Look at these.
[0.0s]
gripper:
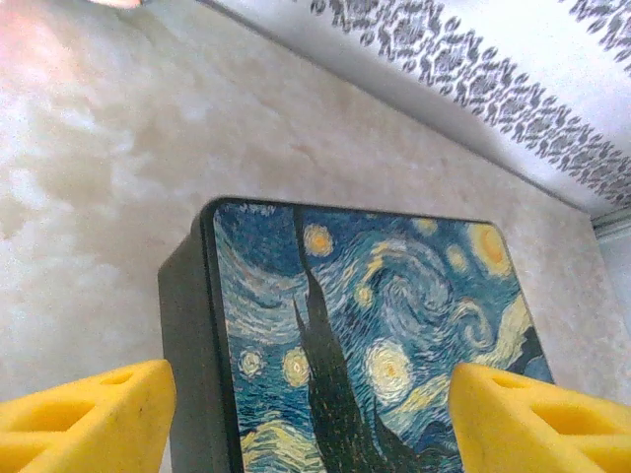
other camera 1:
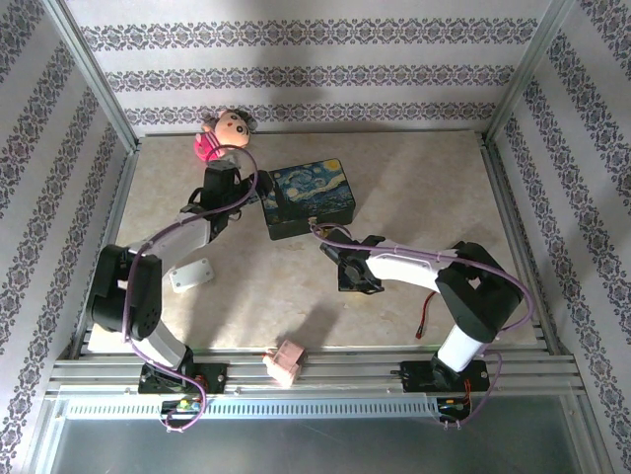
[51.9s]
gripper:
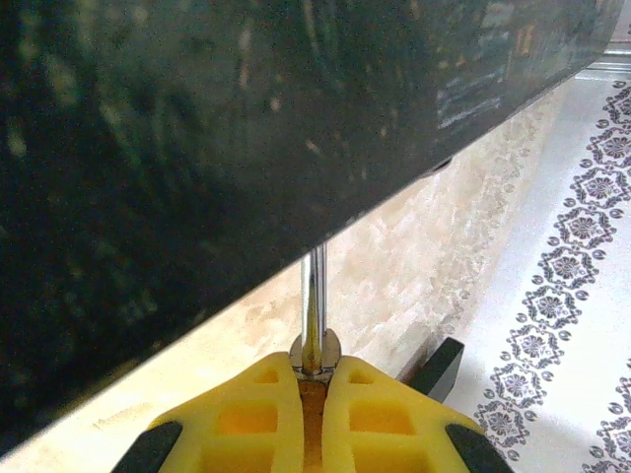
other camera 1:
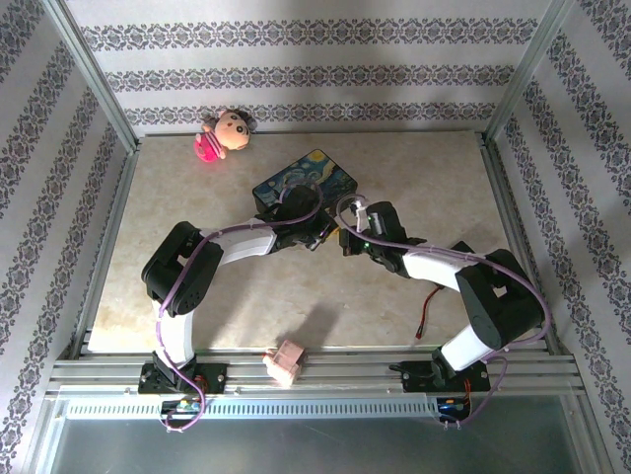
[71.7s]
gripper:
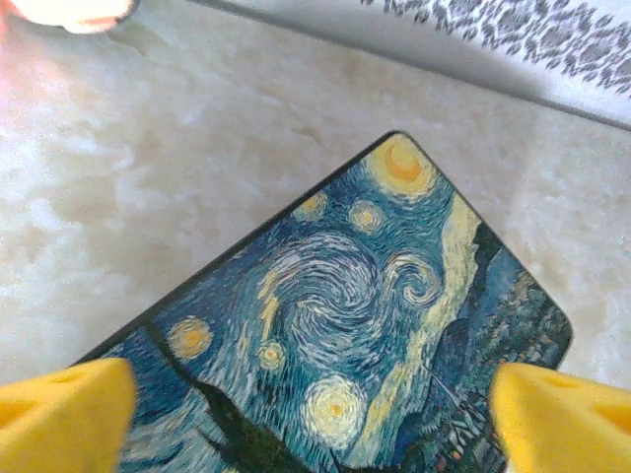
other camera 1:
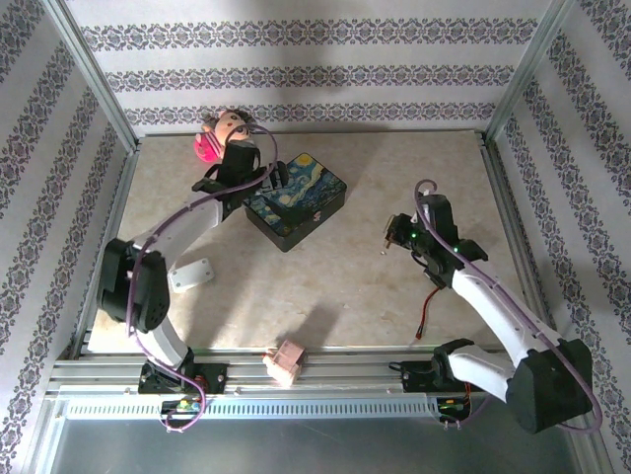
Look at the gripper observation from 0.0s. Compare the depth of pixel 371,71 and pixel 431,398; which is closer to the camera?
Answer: Pixel 431,398
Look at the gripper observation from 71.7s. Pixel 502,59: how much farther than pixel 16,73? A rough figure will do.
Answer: 16 cm
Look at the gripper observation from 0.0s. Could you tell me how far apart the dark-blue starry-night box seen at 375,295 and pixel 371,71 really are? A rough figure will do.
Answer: 30 cm
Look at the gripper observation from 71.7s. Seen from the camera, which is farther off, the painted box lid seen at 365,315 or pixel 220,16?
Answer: Pixel 220,16
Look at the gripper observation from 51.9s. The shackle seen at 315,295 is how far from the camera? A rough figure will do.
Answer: 9 cm
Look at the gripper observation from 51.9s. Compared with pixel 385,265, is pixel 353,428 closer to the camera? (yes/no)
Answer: Yes
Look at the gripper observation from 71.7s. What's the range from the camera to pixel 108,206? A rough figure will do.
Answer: 26 cm
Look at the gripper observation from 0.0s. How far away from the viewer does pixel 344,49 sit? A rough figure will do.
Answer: 39 cm
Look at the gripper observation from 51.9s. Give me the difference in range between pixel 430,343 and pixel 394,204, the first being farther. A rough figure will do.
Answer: 16 cm
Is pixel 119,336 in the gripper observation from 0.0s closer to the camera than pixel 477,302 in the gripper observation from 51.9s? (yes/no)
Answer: Yes
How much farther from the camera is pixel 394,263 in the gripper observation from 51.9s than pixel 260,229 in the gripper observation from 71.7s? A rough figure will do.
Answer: 7 cm
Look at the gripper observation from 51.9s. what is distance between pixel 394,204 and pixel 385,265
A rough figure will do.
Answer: 4 cm
